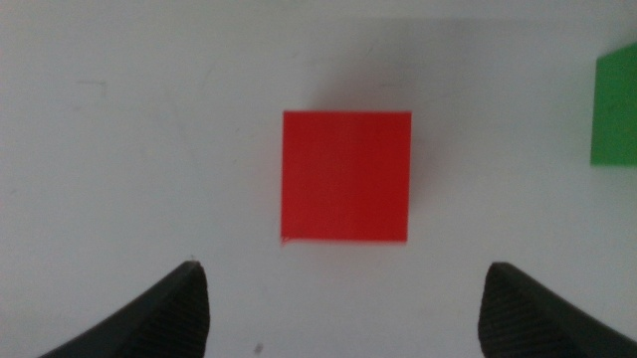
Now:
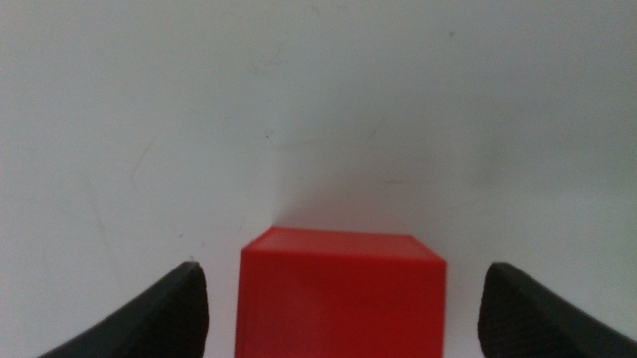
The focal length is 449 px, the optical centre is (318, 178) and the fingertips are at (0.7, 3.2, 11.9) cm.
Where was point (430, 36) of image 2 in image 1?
out of view
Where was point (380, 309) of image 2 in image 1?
[373, 150]
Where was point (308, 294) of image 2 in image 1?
[327, 139]
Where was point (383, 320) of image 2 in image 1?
[374, 157]
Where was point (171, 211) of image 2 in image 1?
[230, 113]
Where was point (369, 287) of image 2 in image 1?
[365, 136]
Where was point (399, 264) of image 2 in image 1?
[384, 121]
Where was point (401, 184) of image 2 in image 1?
[392, 87]
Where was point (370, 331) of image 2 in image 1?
[366, 164]
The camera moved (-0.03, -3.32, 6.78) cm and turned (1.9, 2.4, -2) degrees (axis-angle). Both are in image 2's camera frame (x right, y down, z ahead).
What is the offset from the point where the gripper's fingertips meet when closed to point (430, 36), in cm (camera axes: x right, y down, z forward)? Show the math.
Same point in image 1: out of view, so can't triangulate
Depth by eye ≈ 15.2 cm
Right of the camera = (x - centre x) × depth / focal length = (430 - 318) × 15.2 / 449 = 3.8 cm
Down from the camera = (y - centre y) × depth / focal length = (36 - 178) × 15.2 / 449 = -4.8 cm
Offset = (right, down, depth) - fingertips = (3.8, -4.8, 15.2) - (0.7, 3.2, 11.9) = (3.1, -8.0, 3.3) cm
If I closed now, would that point be between the fingertips? no
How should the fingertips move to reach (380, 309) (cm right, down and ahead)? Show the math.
Same point in image 1: (373, 150)
Lens distortion: small
Corrected for the turn = (373, 150) rotated by (-1.9, -2.4, 2) degrees = (355, 167)
Parallax in y = 167 - 309 = -142 px
Pixels from centre = 167 - 178 = -11 px
Depth = (focal length × move down - pixels from centre × move ahead) / parallax = (449 × (-3.32) - (-11) × 6.78) / (-142) = (-1490.68 - (-74.58)) / (-142) = -1416.1 / (-142) = 10.0 cm
Right of the camera = (x - centre x) × depth / focal length = (380 - 318) × 10.0 / 449 = 1.4 cm
Down from the camera = (y - centre y) × depth / focal length = (309 - 178) × 10.0 / 449 = 2.9 cm
Offset = (right, down, depth) - fingertips = (1.4, 2.9, 10.0) - (0.7, 3.2, 11.9) = (0.7, -0.3, -1.9) cm
If I closed now, would that point be between the fingertips? yes
